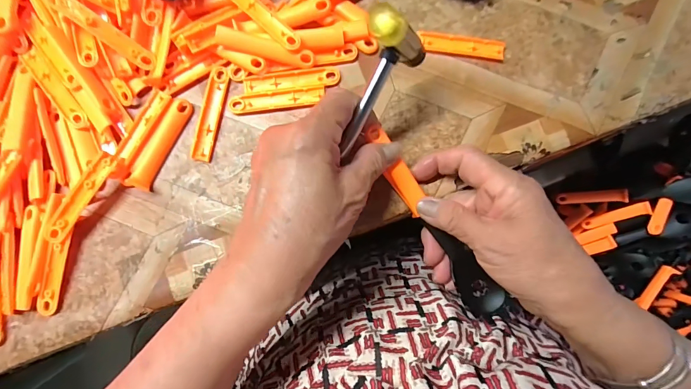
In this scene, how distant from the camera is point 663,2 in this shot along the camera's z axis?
0.946 ft

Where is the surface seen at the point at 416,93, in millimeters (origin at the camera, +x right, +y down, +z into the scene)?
(56, -80, 282)

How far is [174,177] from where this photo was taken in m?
0.275

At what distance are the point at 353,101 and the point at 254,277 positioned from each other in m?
0.122

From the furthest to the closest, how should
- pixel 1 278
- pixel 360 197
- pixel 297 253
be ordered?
pixel 1 278
pixel 360 197
pixel 297 253

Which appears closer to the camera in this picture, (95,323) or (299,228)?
(299,228)

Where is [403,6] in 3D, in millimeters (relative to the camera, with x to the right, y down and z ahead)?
(47, -154, 288)

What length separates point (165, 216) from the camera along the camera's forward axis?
0.271m

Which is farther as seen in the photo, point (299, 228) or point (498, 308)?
point (498, 308)

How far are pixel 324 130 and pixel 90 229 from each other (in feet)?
0.683

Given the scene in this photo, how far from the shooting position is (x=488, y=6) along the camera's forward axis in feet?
0.948

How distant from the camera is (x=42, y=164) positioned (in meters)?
0.264

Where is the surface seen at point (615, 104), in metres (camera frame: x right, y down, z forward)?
(0.211, -0.070, 0.280)

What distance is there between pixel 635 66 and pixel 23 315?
1.674 ft

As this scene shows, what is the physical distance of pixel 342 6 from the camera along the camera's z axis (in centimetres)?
28.5

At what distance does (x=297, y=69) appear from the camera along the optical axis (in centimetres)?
27.7

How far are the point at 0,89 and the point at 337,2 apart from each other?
10.50 inches

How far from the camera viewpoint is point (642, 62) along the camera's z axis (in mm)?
285

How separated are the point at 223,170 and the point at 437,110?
0.175 metres

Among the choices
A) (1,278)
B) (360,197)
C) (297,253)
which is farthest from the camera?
(1,278)

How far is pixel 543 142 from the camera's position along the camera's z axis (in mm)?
276

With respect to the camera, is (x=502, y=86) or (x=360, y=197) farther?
(x=502, y=86)

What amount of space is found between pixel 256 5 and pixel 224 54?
0.147 feet
